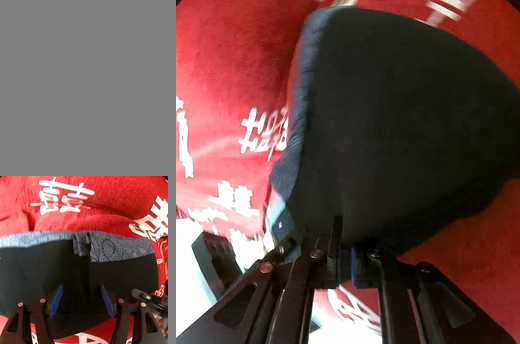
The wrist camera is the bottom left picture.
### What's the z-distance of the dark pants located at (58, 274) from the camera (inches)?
The dark pants located at (58, 274) sits about 5.2 in away.

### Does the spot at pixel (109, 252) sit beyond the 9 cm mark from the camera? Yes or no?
yes

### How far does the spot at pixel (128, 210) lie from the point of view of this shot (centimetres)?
It's roughly 19.9 cm from the lens.

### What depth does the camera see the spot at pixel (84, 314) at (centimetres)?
11.3 cm from the camera.

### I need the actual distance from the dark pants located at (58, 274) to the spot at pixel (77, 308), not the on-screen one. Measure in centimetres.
roughly 6.7 cm

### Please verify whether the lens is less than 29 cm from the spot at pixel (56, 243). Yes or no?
yes

